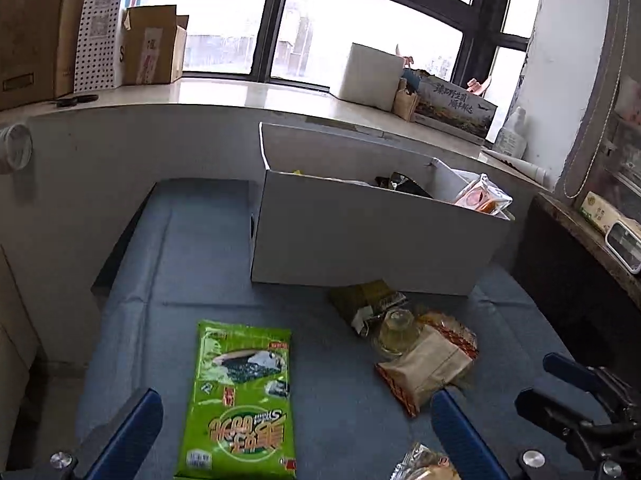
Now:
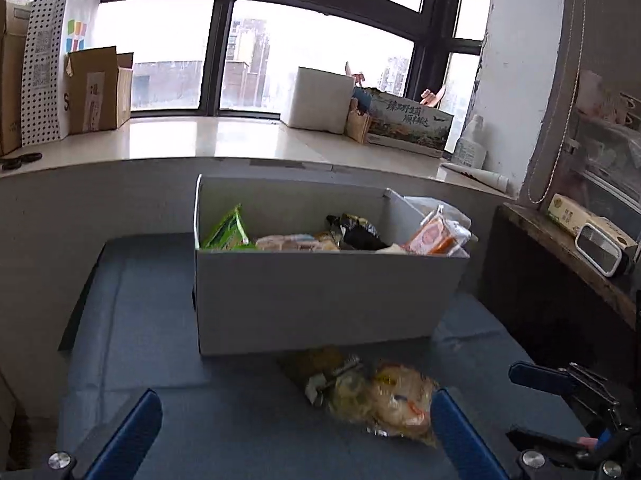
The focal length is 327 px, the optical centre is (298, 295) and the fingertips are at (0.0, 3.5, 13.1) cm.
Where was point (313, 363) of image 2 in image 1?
[363, 293]
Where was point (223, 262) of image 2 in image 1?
[287, 182]
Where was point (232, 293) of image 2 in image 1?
[294, 216]
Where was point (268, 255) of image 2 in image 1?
[329, 182]
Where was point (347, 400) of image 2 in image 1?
[394, 334]
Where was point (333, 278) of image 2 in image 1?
[385, 217]
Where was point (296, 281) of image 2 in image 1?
[353, 213]
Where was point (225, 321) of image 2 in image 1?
[281, 246]
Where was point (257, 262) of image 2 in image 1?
[318, 186]
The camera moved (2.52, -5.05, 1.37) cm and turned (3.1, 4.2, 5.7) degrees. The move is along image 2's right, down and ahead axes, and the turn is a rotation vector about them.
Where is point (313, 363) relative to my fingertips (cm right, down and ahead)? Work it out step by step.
Same point in image 1: (363, 293)
Lens distortion: small
Without the rotation = (363, 293) rotated by (-3.1, -4.2, -5.7) degrees = (339, 305)
Shift in y = 305 - 363 = -58 px
Pixels from centre = 305 - 295 = 10 px
Depth = (focal length × move down - pixels from centre × move ahead) / shift = (327 × (-5.05) - 10 × 1.37) / (-58) = (-1651.35 - 13.7) / (-58) = -1665.05 / (-58) = 28.7 cm
Right of the camera = (x - centre x) × depth / focal length = (313 - 298) × 28.7 / 327 = 1.3 cm
Down from the camera = (y - centre y) × depth / focal length = (363 - 295) × 28.7 / 327 = 6.0 cm
From the fingertips = (right, down, depth) - fingertips = (1.3, 6.0, 28.7) - (0.0, 3.5, 13.1) = (1.3, 2.5, 15.6) cm
Between the fingers? no
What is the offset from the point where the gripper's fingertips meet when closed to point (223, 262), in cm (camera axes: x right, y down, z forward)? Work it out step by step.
Same point in image 1: (287, 182)
Lens distortion: small
Without the rotation = (287, 182) rotated by (-3.1, -4.2, -5.7) degrees = (253, 204)
Shift in y = 204 - 262 = -58 px
Pixels from centre = 204 - 295 = -91 px
Depth = (focal length × move down - pixels from centre × move ahead) / shift = (327 × (-5.05) - (-91) × 1.37) / (-58) = (-1651.35 - (-124.67)) / (-58) = -1526.68 / (-58) = 26.3 cm
Right of the camera ≈ -6.2 cm
Down from the camera ≈ -2.7 cm
From the fingertips = (right, down, depth) - fingertips = (-6.2, -2.7, 26.3) - (0.0, 3.5, 13.1) = (-6.2, -6.2, 13.2) cm
Between the fingers? no
